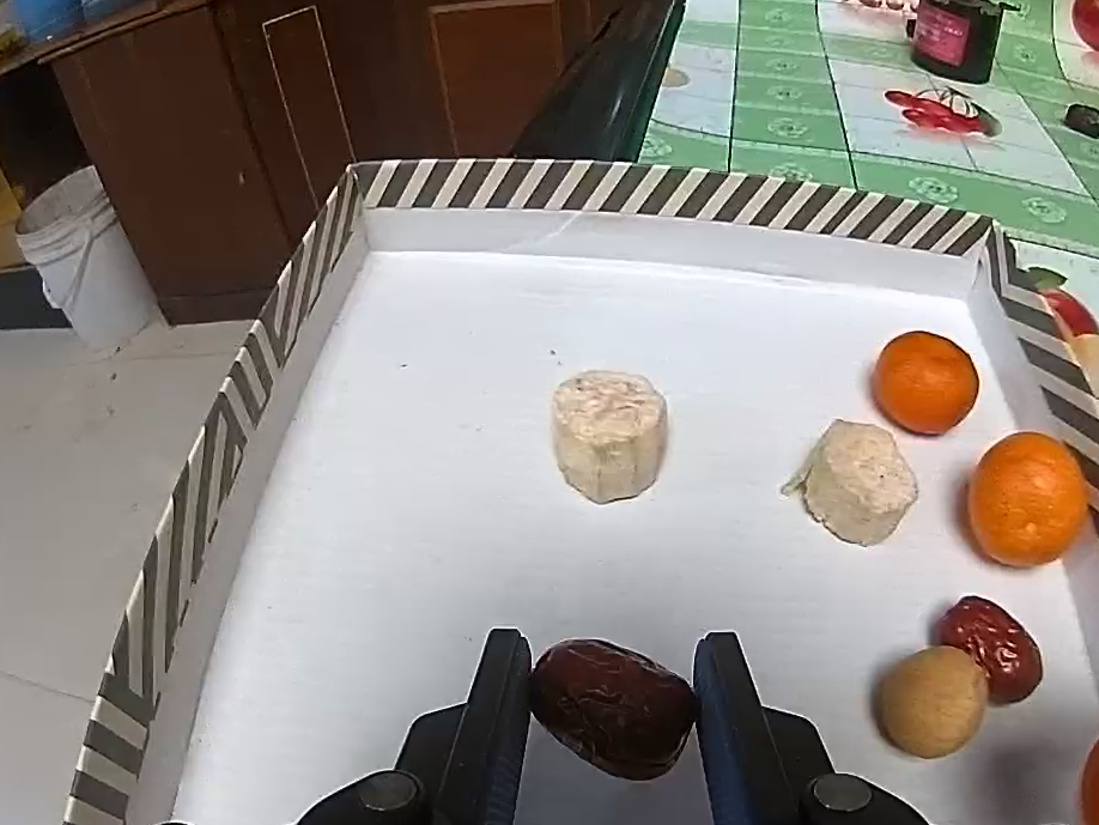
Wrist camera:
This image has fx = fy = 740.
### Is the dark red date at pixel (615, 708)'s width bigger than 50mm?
no

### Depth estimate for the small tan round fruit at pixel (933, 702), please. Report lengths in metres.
approx. 0.136m

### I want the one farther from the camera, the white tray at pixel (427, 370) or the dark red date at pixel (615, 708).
the white tray

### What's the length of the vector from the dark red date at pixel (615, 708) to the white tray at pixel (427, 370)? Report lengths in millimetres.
approx. 133mm

